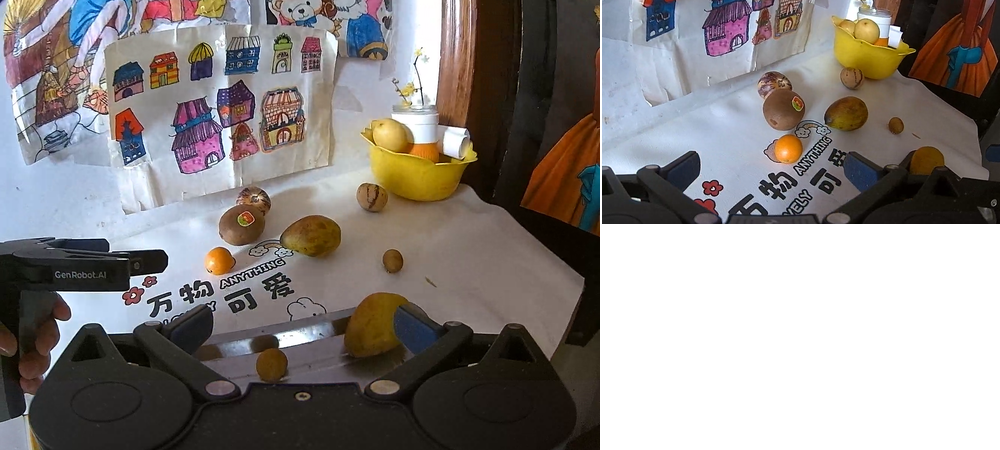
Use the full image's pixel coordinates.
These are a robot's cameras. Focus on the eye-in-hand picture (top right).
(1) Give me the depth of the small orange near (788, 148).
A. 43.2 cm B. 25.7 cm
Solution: B
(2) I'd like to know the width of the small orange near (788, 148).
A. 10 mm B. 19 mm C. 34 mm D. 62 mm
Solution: C
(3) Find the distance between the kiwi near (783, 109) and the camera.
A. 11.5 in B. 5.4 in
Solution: A
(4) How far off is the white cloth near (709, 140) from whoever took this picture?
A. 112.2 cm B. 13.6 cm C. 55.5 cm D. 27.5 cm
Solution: D
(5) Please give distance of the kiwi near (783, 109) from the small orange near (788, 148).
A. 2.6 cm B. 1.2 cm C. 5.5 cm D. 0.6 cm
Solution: C
